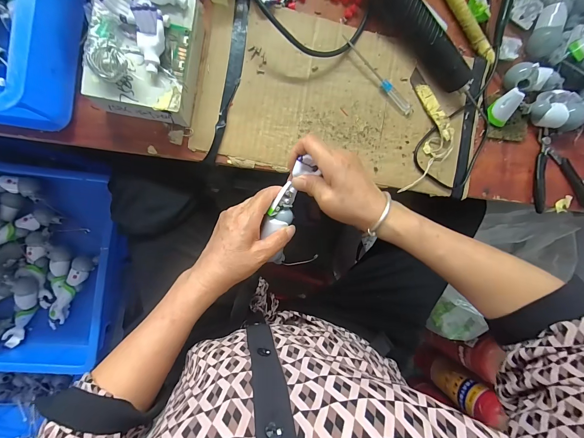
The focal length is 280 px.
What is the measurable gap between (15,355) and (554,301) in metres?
0.849

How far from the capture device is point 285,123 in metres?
0.351

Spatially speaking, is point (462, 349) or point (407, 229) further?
point (462, 349)

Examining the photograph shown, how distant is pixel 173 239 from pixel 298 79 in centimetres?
26.0

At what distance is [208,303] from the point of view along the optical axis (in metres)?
0.295

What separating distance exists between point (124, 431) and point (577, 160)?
2.143 feet

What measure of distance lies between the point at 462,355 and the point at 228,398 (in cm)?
93.0

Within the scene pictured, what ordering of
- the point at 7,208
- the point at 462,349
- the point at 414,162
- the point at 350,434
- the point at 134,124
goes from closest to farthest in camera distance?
1. the point at 350,434
2. the point at 134,124
3. the point at 414,162
4. the point at 7,208
5. the point at 462,349

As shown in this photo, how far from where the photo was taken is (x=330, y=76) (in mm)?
360

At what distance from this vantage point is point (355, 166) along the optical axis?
283mm

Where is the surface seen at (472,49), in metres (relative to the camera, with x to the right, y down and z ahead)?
(0.248, -0.233, 0.387)

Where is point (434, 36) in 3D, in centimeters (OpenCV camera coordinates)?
(17.0, -21.7, 33.6)

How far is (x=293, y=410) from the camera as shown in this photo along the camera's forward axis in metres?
0.181

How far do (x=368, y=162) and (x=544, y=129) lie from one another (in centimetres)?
26.6

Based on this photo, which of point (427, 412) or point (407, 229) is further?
point (407, 229)

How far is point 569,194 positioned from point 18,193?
94.8 cm

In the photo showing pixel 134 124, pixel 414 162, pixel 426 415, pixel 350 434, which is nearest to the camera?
pixel 350 434

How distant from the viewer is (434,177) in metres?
0.378

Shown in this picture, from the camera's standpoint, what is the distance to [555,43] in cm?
37.4

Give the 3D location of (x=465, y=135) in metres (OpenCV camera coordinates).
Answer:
(0.238, -0.115, 0.386)

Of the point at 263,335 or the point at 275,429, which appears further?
the point at 263,335

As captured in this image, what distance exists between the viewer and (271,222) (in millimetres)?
327

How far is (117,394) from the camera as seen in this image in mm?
251
